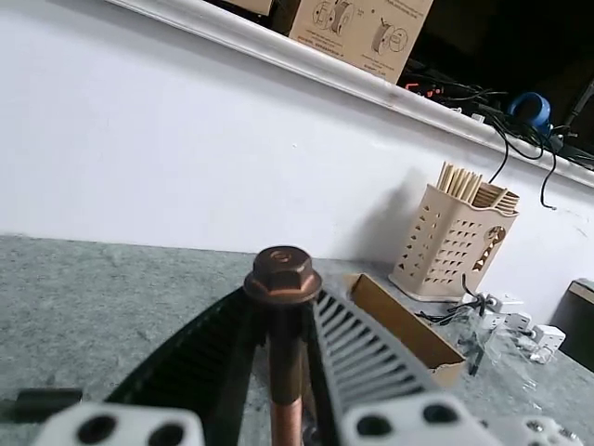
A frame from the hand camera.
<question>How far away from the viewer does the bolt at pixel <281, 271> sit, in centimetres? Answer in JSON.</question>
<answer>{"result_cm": 11.5}</answer>
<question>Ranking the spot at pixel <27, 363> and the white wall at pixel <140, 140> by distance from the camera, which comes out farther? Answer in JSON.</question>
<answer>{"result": "white wall at pixel <140, 140>"}</answer>
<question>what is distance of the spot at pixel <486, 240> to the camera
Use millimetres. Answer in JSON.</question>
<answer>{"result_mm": 694}</answer>
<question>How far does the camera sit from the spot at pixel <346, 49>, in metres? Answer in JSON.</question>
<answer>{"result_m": 0.587}</answer>
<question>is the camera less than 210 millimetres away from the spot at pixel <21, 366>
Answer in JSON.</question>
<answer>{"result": false}</answer>
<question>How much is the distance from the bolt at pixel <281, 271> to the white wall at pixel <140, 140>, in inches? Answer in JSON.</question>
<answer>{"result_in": 15.0}</answer>
